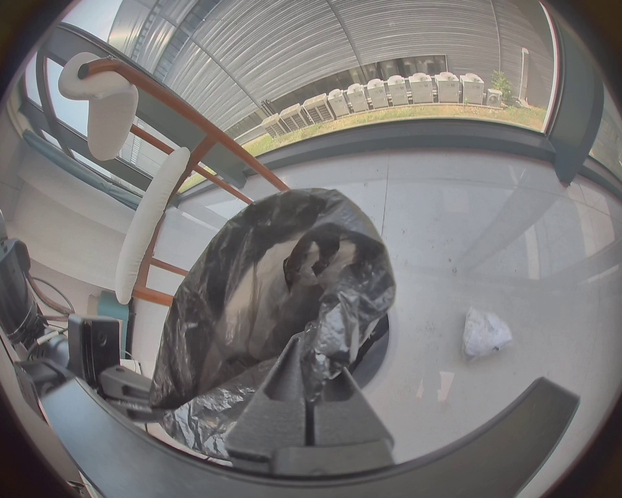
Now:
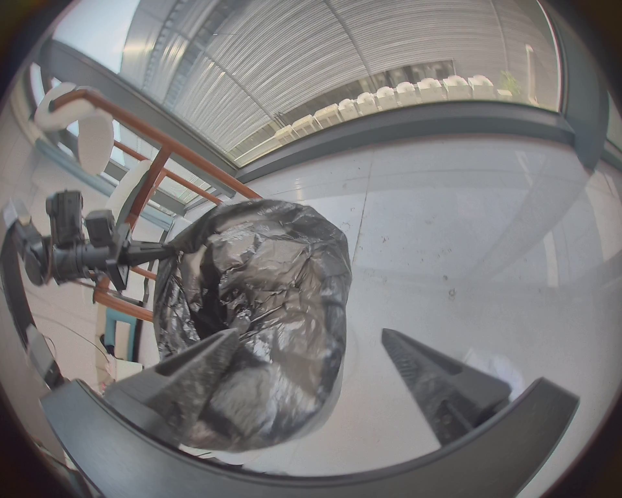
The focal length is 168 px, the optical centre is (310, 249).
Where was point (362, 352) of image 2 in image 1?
[392, 317]
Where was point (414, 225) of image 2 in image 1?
[425, 221]
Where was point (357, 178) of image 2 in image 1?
[377, 179]
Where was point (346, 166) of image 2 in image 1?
[365, 167]
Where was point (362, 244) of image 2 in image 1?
[385, 234]
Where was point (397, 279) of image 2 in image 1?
[415, 261]
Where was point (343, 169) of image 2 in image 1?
[363, 169]
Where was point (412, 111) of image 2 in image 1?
[424, 125]
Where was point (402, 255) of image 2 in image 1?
[418, 243]
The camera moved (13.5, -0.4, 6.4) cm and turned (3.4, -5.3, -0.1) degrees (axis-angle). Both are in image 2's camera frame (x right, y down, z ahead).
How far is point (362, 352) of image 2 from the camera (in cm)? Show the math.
Match in image 1: (392, 317)
Lens distortion: too large to triangulate
Depth ≈ 27.3 cm
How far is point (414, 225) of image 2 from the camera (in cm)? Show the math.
Match in image 1: (425, 221)
Lens distortion: too large to triangulate
Depth ≈ 30.4 cm
